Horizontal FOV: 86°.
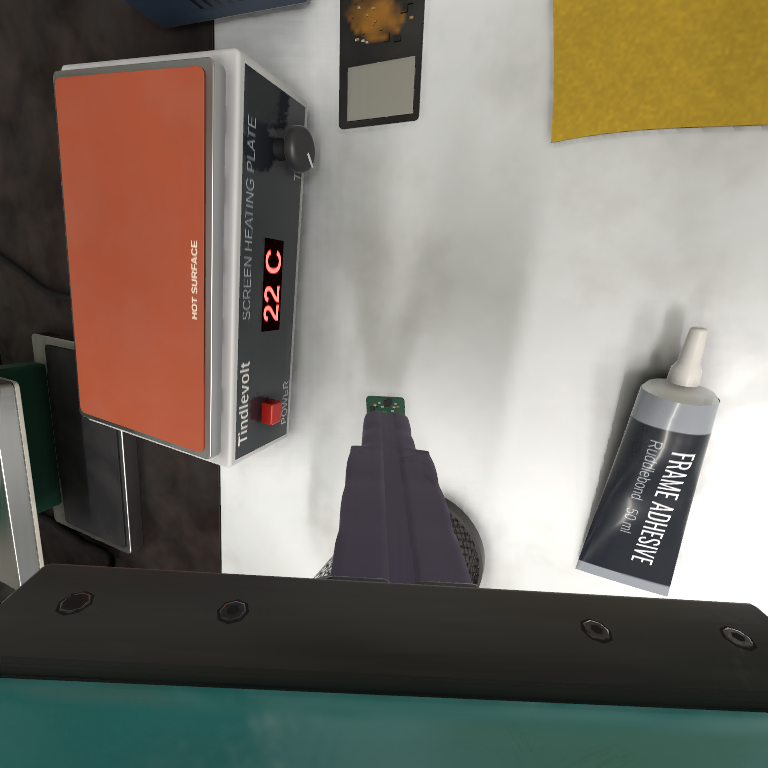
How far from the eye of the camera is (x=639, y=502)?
0.20 meters

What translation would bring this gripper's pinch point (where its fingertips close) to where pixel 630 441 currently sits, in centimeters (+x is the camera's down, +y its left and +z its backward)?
(0.2, -11.7, 1.0)

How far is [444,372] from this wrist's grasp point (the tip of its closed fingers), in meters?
0.06

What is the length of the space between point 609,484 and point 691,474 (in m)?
0.04

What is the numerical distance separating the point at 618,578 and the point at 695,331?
0.14 meters

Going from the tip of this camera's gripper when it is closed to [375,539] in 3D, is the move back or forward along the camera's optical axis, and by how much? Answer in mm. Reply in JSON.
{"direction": "back", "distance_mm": 104}

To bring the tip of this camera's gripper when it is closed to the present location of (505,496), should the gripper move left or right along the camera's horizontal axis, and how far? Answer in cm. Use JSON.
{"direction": "right", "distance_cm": 7.1}

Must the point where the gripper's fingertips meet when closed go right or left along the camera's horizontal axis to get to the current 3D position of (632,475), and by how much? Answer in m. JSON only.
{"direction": "right", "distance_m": 0.120}

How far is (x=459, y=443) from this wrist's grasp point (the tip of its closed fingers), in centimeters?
6.1

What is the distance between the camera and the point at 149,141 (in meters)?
0.20

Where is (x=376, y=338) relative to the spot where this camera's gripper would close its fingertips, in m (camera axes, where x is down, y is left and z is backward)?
(-0.053, 0.005, -0.048)

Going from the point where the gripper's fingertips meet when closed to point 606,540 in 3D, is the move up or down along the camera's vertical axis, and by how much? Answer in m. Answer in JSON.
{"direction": "down", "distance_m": 0.058}

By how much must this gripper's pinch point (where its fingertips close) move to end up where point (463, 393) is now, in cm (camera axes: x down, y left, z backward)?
(-2.0, -4.6, -3.3)

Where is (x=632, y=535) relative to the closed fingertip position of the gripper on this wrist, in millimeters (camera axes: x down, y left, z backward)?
(52, -127, -5)

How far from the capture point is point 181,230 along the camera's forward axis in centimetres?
20.5

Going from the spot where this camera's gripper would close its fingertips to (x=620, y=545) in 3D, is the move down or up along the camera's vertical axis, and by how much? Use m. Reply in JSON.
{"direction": "down", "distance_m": 0.060}

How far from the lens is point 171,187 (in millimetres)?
203

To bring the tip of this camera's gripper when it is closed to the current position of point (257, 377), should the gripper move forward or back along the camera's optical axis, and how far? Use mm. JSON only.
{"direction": "forward", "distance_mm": 37}

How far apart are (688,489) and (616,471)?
0.099 ft

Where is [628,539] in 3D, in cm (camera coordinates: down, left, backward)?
(8.0, -12.7, -21.4)
